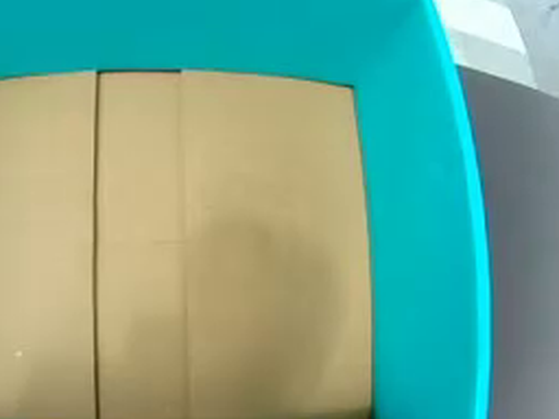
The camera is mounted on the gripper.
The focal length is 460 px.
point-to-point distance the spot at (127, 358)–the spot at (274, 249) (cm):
13
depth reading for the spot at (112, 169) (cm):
33
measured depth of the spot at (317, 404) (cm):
33
